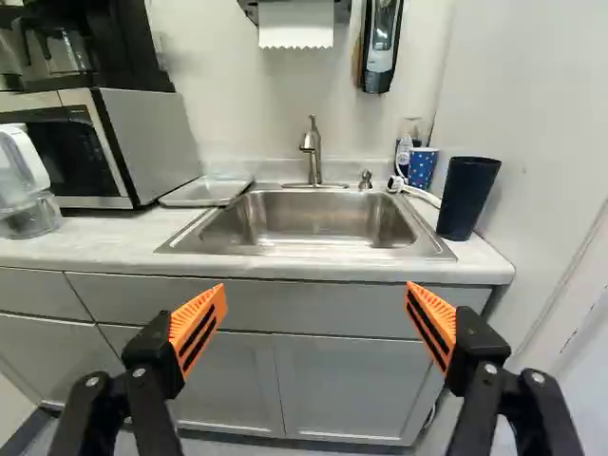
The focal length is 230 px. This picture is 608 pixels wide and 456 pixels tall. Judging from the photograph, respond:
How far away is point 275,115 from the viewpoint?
0.870m

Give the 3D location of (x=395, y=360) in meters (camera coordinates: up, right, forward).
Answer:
(-0.306, 0.206, 0.560)

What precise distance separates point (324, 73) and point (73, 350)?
3.872 feet

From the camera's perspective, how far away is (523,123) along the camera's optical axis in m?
0.404

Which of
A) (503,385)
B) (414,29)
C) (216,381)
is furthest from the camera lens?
(414,29)

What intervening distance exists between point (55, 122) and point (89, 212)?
0.266 meters

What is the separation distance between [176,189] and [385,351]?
0.828 meters

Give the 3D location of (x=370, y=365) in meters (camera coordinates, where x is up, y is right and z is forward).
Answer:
(-0.330, 0.150, 0.581)

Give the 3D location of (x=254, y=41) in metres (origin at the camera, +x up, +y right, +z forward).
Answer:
(0.666, -0.199, 0.758)

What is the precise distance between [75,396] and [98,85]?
0.734 m

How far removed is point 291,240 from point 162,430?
81.5 centimetres

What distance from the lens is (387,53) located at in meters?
0.683

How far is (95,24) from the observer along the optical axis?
1.819ft

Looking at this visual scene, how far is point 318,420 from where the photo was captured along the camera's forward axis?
0.753 m

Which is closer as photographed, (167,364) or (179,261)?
(167,364)

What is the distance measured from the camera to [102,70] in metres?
0.607

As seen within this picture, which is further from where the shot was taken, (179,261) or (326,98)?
(326,98)

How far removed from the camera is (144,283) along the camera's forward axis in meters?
0.487

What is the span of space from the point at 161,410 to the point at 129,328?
645mm

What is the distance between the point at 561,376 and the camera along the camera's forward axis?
0.336 m

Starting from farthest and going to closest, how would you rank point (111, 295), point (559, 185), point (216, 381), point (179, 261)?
point (216, 381) → point (111, 295) → point (179, 261) → point (559, 185)

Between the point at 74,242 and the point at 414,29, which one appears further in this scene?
the point at 414,29

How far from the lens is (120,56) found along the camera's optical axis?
590 mm
